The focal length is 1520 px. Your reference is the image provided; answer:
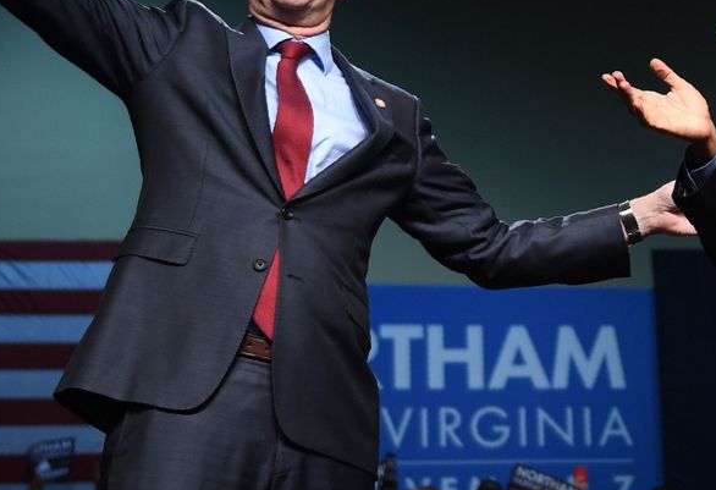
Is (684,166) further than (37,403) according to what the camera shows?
No

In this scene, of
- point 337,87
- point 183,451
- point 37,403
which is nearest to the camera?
point 183,451

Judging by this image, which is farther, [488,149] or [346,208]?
[488,149]

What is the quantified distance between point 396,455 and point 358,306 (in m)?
7.74

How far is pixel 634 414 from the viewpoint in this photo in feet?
33.1

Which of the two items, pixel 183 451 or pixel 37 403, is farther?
pixel 37 403

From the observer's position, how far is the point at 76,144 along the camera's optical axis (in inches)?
404

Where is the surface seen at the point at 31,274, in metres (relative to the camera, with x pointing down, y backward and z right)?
(0.18, -9.88, -2.09)

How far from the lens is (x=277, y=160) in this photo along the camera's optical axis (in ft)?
6.64

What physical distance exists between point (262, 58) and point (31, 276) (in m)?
8.04

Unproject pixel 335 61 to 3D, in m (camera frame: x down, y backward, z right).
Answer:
(-0.27, -2.25, -0.03)

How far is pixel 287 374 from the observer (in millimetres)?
1899

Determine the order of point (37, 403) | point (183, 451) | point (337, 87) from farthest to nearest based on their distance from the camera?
point (37, 403) → point (337, 87) → point (183, 451)

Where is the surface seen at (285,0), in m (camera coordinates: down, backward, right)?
(-0.35, -2.18, -0.11)

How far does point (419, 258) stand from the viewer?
10556mm

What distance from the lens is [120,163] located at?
10.3 metres

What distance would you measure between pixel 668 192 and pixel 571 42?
8650mm

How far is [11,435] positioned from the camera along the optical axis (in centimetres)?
961

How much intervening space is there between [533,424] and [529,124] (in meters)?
2.15

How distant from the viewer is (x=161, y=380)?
186 cm

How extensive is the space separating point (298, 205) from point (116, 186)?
839cm

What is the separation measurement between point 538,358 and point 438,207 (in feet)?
25.9

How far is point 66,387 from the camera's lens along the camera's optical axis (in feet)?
6.18
